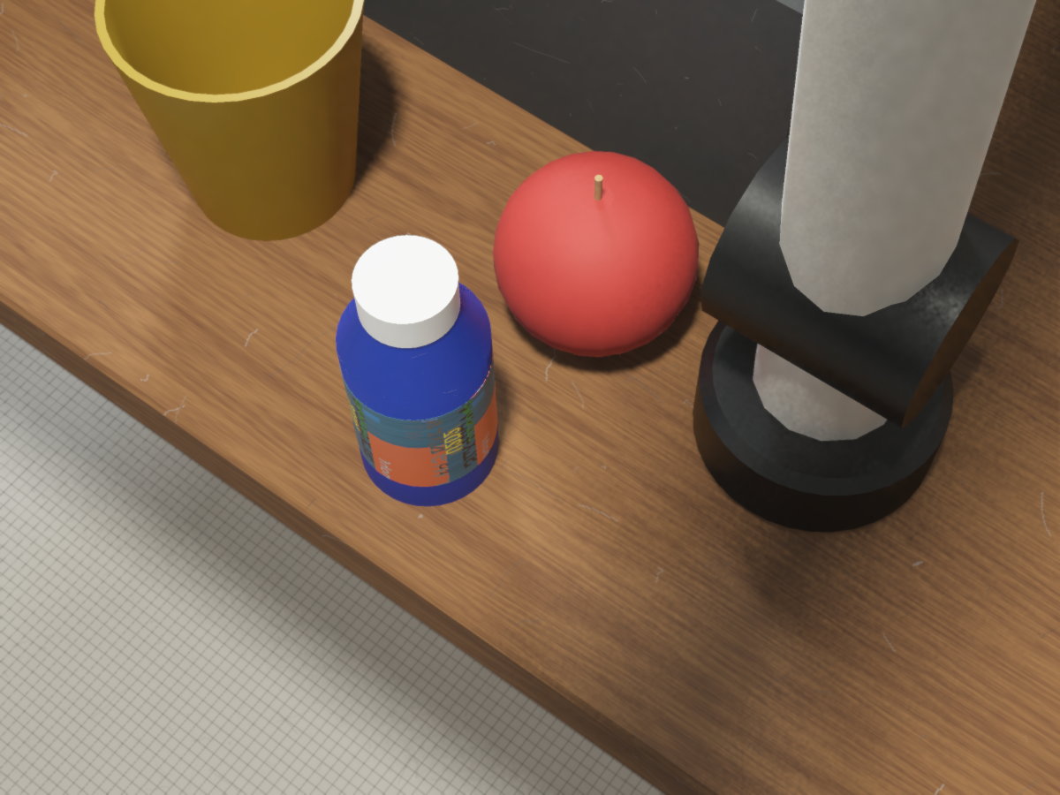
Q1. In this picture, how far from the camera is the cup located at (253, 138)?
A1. ~51.0 cm

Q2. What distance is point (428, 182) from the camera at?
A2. ~58.8 cm

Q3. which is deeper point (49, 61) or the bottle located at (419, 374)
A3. point (49, 61)

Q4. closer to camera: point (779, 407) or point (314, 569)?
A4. point (779, 407)

